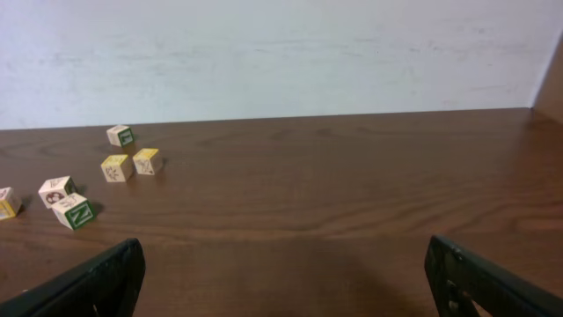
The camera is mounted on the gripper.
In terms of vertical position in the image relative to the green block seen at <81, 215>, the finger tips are further down.
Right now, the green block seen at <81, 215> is 35.2 centimetres from the gripper tips.
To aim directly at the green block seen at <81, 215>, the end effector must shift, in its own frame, down.
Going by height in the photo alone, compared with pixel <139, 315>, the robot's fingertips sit higher.
